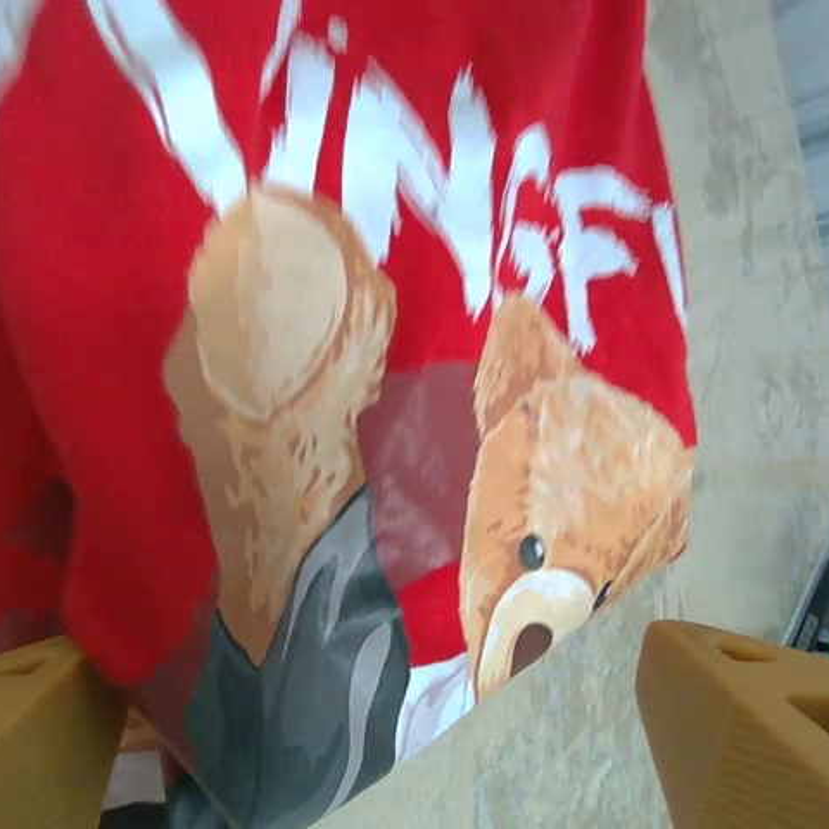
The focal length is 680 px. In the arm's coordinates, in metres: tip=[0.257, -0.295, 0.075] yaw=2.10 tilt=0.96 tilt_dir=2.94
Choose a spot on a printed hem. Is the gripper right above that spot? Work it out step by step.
Printed hem: at (291, 691)
Where the gripper would land: (286, 640)
Offset right in the image ≈ 0.002 m
Offset up in the image ≈ -0.009 m
Image right, in the arm's axes = (cos(yaw), sin(yaw)) = (cos(2.10), sin(2.10)) = (-0.505, 0.863)
Image up, in the arm's axes = (-sin(yaw), cos(yaw)) = (-0.863, -0.505)
Move = offset right · image right + offset up · image up = 0.002 · (-0.505, 0.863) + (-0.009) · (-0.863, -0.505) = (0.007, 0.006) m
Goal = tip + move = (0.257, -0.295) + (0.007, 0.006) = (0.264, -0.289) m
Length of the move = √(0.007² + 0.006²) = 0.009 m
Lined up (within 0.02 m)? 0.009 < 0.02, so yes
